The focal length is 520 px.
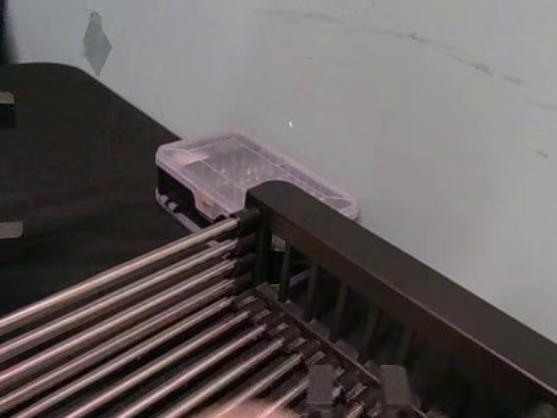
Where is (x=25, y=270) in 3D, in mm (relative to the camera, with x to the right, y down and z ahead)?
(-172, 42, 377)

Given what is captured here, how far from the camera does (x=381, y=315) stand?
281 millimetres

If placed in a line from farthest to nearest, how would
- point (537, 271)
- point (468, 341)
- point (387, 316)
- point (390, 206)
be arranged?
point (390, 206)
point (537, 271)
point (387, 316)
point (468, 341)

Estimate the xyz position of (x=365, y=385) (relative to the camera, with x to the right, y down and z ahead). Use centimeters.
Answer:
(5.0, 10.2, 29.6)

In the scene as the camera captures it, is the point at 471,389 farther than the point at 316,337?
No

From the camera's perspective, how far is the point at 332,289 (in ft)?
1.108

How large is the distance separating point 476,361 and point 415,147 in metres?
0.168

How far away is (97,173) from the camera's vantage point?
498 millimetres

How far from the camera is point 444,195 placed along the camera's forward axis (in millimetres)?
350

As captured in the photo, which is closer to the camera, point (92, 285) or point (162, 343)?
point (92, 285)

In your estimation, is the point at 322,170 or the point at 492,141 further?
the point at 322,170

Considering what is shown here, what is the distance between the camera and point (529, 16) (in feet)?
0.900

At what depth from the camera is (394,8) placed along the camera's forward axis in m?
0.339

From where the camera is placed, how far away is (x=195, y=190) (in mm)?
404

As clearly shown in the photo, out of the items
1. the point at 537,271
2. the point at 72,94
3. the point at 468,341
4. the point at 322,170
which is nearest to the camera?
the point at 468,341

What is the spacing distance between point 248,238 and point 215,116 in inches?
9.16

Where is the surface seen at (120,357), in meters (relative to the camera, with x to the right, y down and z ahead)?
(-0.088, 0.083, 0.300)

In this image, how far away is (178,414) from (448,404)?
0.141 m

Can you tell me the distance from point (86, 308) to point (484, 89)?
253 mm

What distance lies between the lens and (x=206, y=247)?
32.8cm

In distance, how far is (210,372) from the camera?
308mm

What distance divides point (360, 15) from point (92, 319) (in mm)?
258

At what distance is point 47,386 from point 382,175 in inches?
9.93
